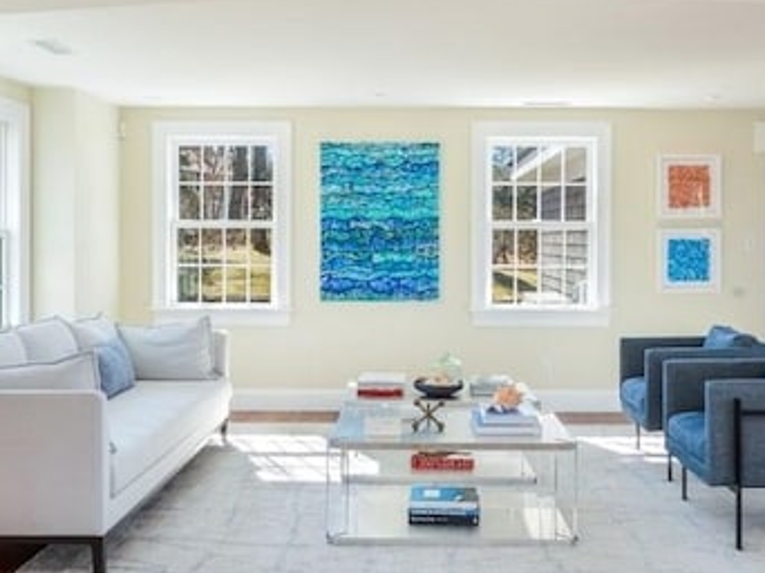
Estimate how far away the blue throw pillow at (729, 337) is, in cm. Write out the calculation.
Opposite edges: (703, 341), (757, 341)
Physical size ≈ 32.6 cm
Apparent size = 757 - 703 = 54 px
Focal length ≈ 870 px
Distance = focal length × physical size / apparent size = 870 × 32.6 / 54 = 525.2 cm
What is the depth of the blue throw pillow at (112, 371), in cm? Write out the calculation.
Opposite edges: (110, 337), (120, 394)
Physical size ≈ 34.0 cm
Apparent size = √((120 - 110)² + (394 - 337)²) = 58 px
Distance = focal length × physical size / apparent size = 870 × 34.0 / 58 = 510.0 cm
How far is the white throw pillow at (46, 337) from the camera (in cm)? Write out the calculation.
Opposite edges: (23, 348), (74, 332)
Physical size ≈ 29.7 cm
Apparent size = √((74 - 23)² + (348 - 332)²) = 53 px
Distance = focal length × physical size / apparent size = 870 × 29.7 / 53 = 487.5 cm
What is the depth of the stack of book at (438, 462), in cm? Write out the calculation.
Opposite edges: (409, 462), (475, 462)
Physical size ≈ 32.7 cm
Apparent size = 475 - 409 = 66 px
Distance = focal length × physical size / apparent size = 870 × 32.7 / 66 = 431.0 cm
